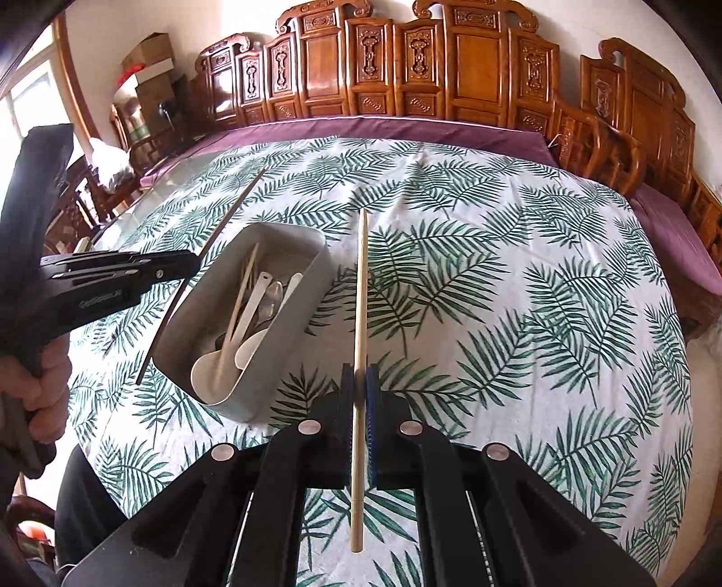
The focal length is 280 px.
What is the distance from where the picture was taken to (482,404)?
0.693 ft

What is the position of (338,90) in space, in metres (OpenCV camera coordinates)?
(-0.097, -0.996, 1.010)

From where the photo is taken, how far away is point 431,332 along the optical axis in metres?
0.260

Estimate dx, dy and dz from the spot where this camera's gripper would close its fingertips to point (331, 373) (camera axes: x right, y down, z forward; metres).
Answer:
(-0.026, 0.026, 0.119)

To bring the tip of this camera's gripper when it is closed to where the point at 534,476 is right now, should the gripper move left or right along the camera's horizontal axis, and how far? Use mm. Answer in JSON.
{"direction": "right", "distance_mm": 46}

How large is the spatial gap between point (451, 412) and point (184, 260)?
240 millimetres

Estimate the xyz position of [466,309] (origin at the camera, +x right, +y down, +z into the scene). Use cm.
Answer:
(11.0, 0.4, 27.0)

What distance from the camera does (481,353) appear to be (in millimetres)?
239

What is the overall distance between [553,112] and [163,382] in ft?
4.521

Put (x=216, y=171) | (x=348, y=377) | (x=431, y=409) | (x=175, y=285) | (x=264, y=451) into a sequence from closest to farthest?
(x=264, y=451) → (x=348, y=377) → (x=431, y=409) → (x=175, y=285) → (x=216, y=171)

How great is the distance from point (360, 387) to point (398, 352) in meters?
0.137

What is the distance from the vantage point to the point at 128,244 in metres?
0.474

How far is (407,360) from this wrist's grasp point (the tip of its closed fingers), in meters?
0.126

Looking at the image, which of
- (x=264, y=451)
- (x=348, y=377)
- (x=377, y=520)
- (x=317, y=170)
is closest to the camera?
(x=264, y=451)

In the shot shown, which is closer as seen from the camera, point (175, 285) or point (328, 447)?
point (328, 447)

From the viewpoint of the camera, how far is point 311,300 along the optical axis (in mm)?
275

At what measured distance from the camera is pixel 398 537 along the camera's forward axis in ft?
0.511

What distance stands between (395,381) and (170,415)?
0.242 m

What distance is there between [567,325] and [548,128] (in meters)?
1.044

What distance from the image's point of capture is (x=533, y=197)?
1.234ft

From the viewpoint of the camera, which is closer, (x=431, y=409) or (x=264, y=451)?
(x=264, y=451)

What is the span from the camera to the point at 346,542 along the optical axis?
15.7cm

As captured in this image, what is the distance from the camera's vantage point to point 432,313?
27.2cm

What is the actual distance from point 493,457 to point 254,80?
1744 millimetres

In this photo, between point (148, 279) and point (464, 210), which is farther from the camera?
point (464, 210)

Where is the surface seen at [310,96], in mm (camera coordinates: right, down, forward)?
(-239, -1023, 1070)

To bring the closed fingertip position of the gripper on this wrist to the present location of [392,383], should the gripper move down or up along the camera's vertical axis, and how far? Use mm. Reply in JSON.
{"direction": "down", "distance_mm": 32}
